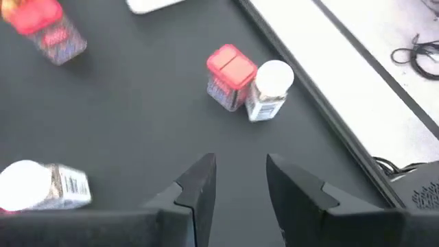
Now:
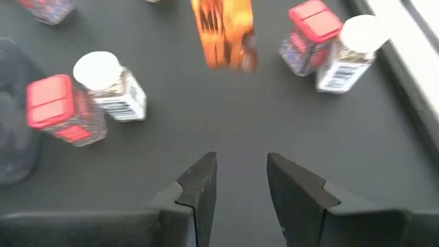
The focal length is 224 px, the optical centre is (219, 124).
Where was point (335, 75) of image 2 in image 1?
[260, 111]
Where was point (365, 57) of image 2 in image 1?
[280, 96]
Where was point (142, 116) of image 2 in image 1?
[90, 200]
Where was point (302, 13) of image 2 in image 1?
[218, 63]
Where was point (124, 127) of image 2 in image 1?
hidden
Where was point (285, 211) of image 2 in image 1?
on the gripper
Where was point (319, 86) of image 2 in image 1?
[251, 118]
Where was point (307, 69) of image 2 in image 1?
[236, 106]
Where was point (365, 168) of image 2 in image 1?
hidden
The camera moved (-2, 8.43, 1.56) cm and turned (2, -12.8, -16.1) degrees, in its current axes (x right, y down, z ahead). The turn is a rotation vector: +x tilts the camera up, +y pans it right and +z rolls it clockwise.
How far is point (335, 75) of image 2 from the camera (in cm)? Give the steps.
Same point in image 1: (260, 111)
Lens distortion: small
Corrected for the turn = (260, 111) rotated by (-2, 12.8, 16.1) degrees = (315, 138)
Parallax in y = 138 - 75 = 63 px
Pixels from centre = 138 - 124 = 14 px
Depth = (focal length * move down - pixels from centre * move ahead) / parallax = (224 * 8.43 - 14 * 1.56) / 63 = (1888.32 - 21.84) / 63 = 1866.48 / 63 = 29.6 cm
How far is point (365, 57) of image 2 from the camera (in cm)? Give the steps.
Same point in image 1: (280, 96)
Lens distortion: small
Corrected for the turn = (280, 96) rotated by (-2, 12.8, 16.1) degrees = (342, 129)
Parallax in y = 129 - 57 = 72 px
Pixels from centre = 129 - 124 = 5 px
Depth = (focal length * move down - pixels from centre * move ahead) / parallax = (224 * 8.43 - 5 * 1.56) / 72 = (1888.32 - 7.8) / 72 = 1880.52 / 72 = 26.1 cm
